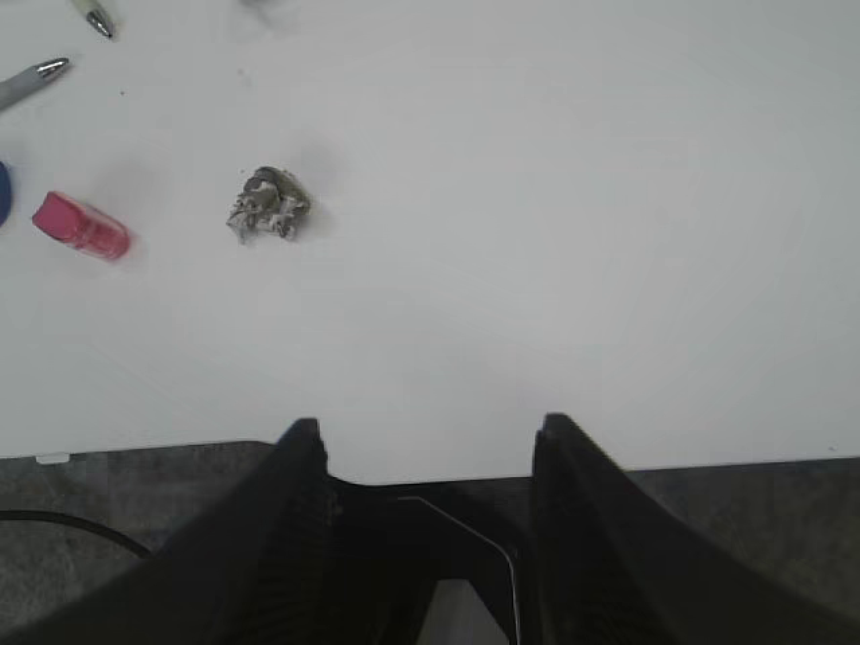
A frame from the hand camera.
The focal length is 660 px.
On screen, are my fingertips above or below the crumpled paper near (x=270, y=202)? below
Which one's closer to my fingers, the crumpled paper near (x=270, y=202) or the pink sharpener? the crumpled paper
